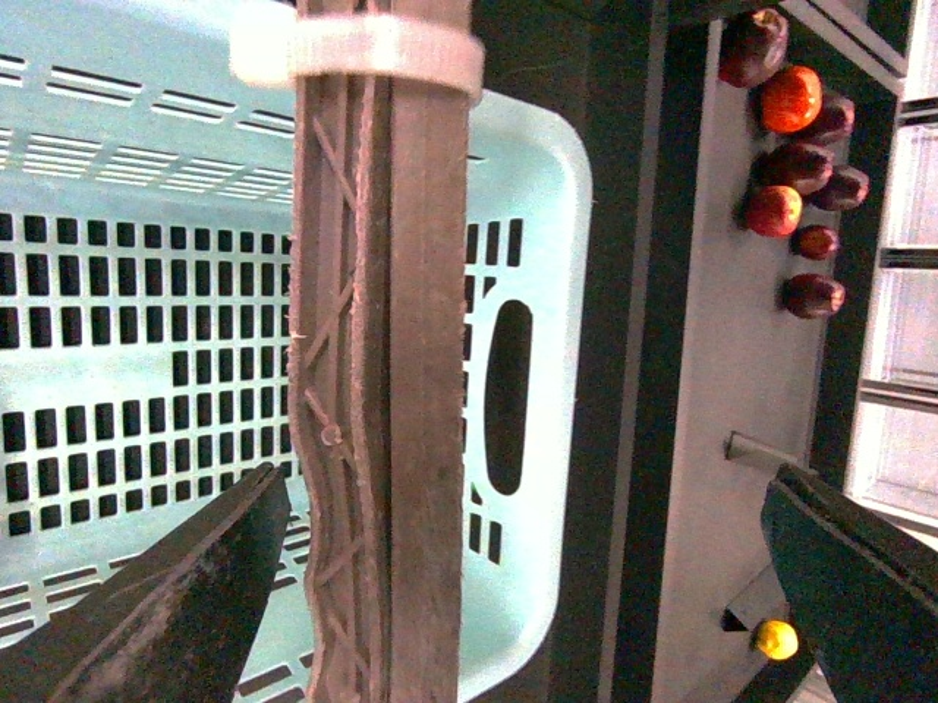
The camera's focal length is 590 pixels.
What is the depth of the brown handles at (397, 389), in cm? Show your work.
Physical span: about 2.8 cm
Opposite edges: (289, 388), (460, 391)
Span in pixels = sqrt((460 - 289)^2 + (391 - 388)^2) = 171 px
Distance = focal length * physical span / span in pixels = 590 * 2.8 / 171 = 9.7 cm
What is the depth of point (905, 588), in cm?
7.1
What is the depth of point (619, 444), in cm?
57.8
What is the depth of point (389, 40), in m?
0.084
